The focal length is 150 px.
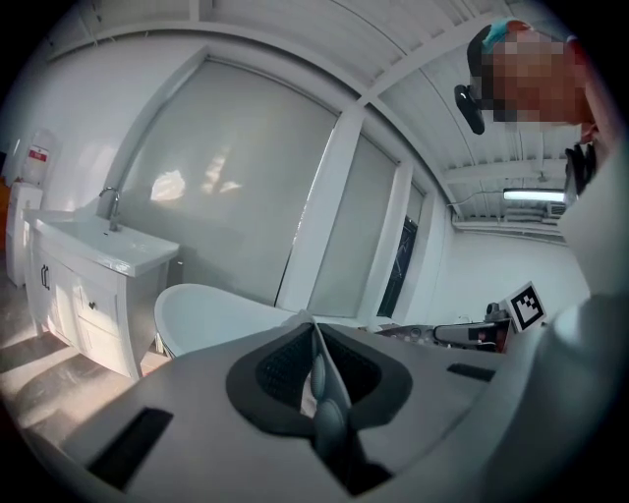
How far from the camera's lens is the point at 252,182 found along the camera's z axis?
3.431ft

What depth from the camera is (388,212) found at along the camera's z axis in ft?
5.835

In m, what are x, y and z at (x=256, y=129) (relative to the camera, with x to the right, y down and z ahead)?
(-0.493, -1.016, 0.977)

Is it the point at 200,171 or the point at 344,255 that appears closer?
the point at 200,171

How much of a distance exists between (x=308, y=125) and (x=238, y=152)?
2.359ft

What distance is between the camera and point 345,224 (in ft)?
4.885

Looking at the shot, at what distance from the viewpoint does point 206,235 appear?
3.108 ft

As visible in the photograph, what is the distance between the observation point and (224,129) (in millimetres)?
865

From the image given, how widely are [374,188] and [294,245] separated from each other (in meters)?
1.188

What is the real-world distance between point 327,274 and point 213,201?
3.833ft

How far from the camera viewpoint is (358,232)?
1583 mm

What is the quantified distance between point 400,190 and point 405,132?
0.744 meters

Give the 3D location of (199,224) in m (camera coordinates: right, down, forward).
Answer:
(-0.844, -0.201, 0.910)

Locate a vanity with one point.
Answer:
(94,265)

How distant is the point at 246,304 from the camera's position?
0.933m

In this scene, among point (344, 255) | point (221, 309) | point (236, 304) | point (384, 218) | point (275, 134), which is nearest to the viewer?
point (221, 309)

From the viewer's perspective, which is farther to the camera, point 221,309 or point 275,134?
point 275,134

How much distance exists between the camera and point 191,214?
873 millimetres
